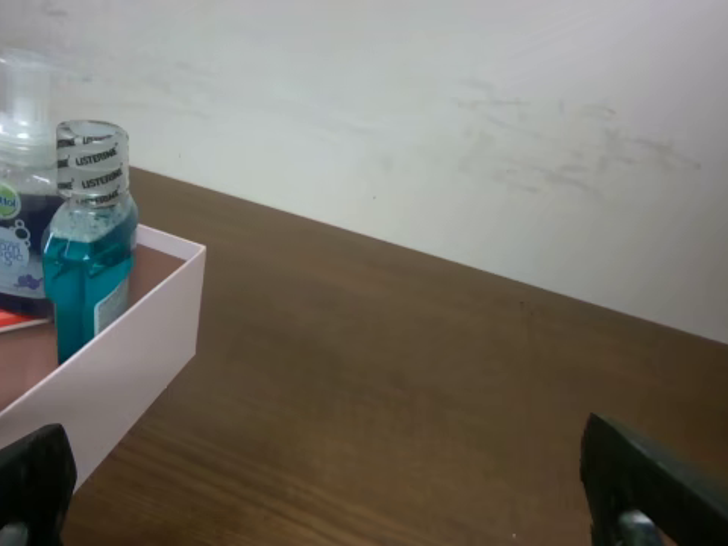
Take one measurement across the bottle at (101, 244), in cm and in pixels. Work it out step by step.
True span ~ 4.2 cm
Opposite edges: (44, 239), (133, 247)
Span in pixels = sqrt((133 - 44)**2 + (247 - 239)**2) = 89 px
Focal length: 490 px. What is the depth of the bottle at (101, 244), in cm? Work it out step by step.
Distance = focal length * true span / span in pixels = 490 * 4.2 / 89 = 23.1 cm
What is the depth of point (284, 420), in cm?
33.3
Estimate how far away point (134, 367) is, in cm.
27.6
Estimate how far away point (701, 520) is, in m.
0.07
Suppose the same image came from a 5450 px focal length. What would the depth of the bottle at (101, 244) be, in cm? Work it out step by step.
Distance = focal length * true span / span in pixels = 5450 * 4.2 / 89 = 257.2 cm
